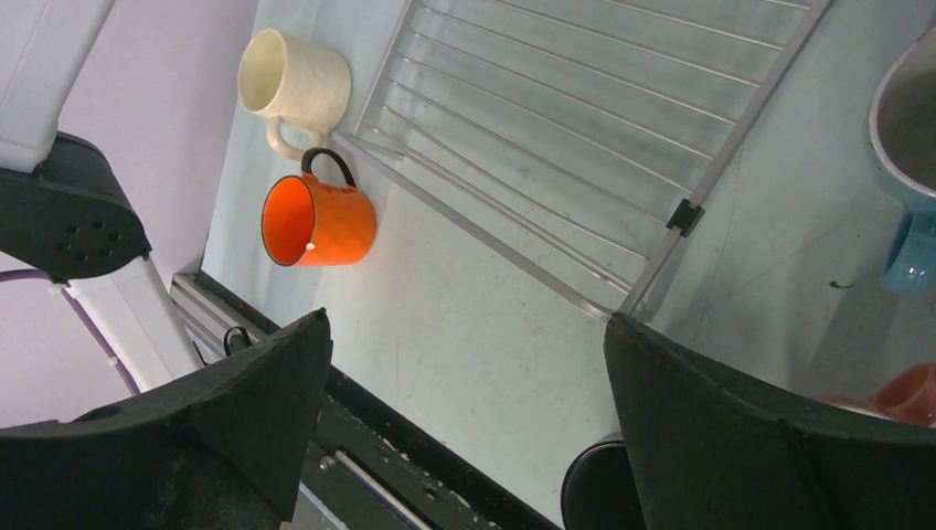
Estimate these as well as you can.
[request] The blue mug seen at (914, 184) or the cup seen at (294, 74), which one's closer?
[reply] Of the cup seen at (294, 74) and the blue mug seen at (914, 184), the one in front from the camera's view is the blue mug.
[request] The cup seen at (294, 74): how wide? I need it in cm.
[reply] The span of the cup seen at (294, 74) from edge to edge is 12.0 cm.
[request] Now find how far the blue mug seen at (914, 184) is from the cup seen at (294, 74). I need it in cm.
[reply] Measured in 3D, the distance from the cup seen at (294, 74) to the blue mug seen at (914, 184) is 49.7 cm.
